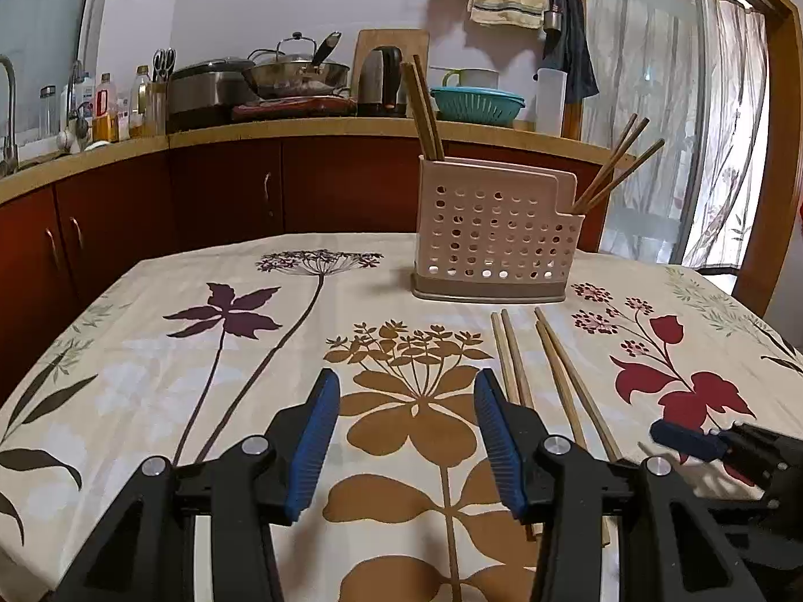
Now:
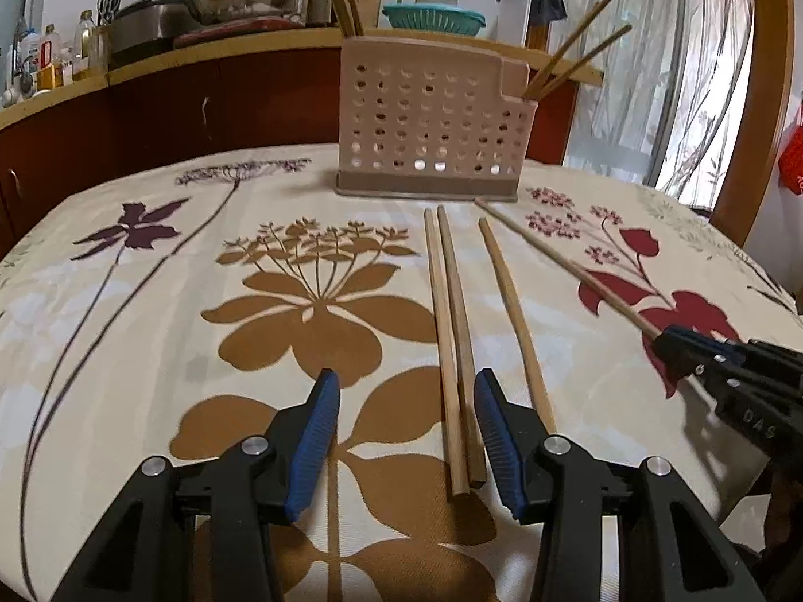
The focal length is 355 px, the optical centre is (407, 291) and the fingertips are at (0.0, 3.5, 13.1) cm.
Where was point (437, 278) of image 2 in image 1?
[509, 379]
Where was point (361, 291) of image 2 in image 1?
[453, 391]
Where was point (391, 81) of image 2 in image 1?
[466, 201]
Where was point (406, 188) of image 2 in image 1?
[474, 293]
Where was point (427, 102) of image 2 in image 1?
[495, 220]
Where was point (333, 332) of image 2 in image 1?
[437, 424]
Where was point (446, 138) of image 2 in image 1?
[509, 250]
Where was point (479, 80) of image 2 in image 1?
[538, 200]
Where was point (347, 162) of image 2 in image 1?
[425, 269]
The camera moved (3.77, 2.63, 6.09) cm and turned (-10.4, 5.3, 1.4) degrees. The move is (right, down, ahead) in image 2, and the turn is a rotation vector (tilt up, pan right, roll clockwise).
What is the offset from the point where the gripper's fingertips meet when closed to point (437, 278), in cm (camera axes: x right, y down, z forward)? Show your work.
Same point in image 1: (509, 379)
Lens distortion: too large to triangulate
Depth by eye ≈ 22.2 cm
Right of the camera = (x - centre x) * depth / focal length = (437 - 407) * 22.2 / 355 = 1.9 cm
Down from the camera = (y - centre y) * depth / focal length = (278 - 291) * 22.2 / 355 = -0.8 cm
Offset = (right, down, depth) - fingertips = (1.9, -0.8, 22.2) - (0.0, 3.5, 13.1) = (1.9, -4.3, 9.1) cm
Would the fingertips close on that exact spot? no
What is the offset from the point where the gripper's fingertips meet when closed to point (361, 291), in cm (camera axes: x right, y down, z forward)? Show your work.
Same point in image 1: (453, 391)
Lens distortion: small
Without the rotation = (453, 391) rotated by (10.4, -5.3, -1.4) degrees = (420, 323)
Disparity in x = 420 - 361 = 59 px
Pixels from centre = 420 - 407 = 13 px
Depth = (focal length * move right - pixels from centre * move ahead) / disparity = (355 * 3.77 - 13 * 6.09) / 59 = (1338.35 - 79.17) / 59 = 1259.18 / 59 = 21.3 cm
Right of the camera = (x - centre x) * depth / focal length = (361 - 407) * 21.3 / 355 = -2.8 cm
Down from the camera = (y - centre y) * depth / focal length = (291 - 291) * 21.3 / 355 = 0.0 cm
Offset = (right, down, depth) - fingertips = (-2.8, 0.0, 21.3) - (0.0, 3.5, 13.1) = (-2.8, -3.5, 8.2) cm
Would the fingertips close on that exact spot? no
